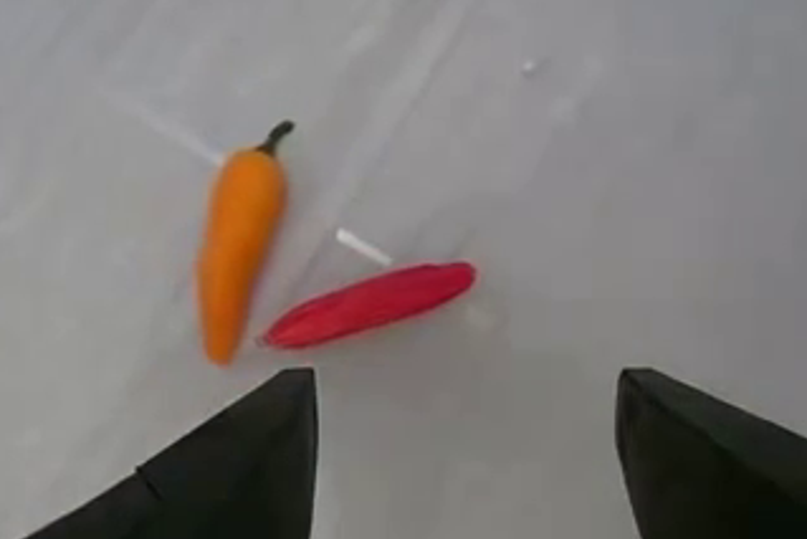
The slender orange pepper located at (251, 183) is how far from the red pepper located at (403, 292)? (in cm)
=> 5
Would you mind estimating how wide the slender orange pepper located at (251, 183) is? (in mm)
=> 17
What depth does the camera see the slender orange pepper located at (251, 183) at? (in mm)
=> 209
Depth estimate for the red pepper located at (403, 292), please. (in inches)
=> 8
